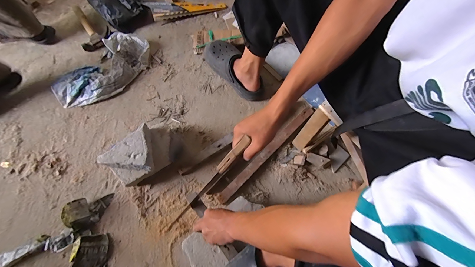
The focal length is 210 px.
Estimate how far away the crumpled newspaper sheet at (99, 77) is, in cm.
79.1
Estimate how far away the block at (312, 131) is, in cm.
63.3
